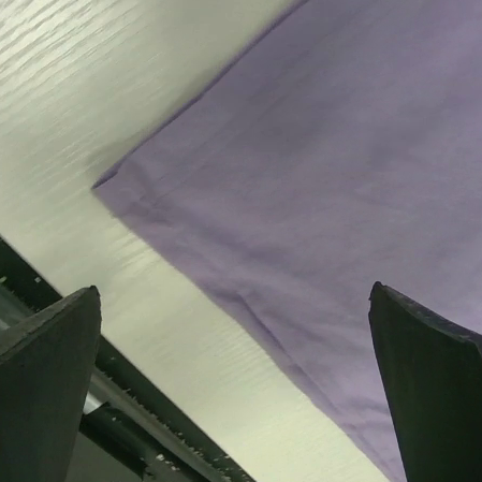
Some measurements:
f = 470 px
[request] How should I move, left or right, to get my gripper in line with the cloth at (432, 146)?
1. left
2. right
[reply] 2.
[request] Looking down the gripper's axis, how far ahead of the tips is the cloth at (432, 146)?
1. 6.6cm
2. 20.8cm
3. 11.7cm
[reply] 1.
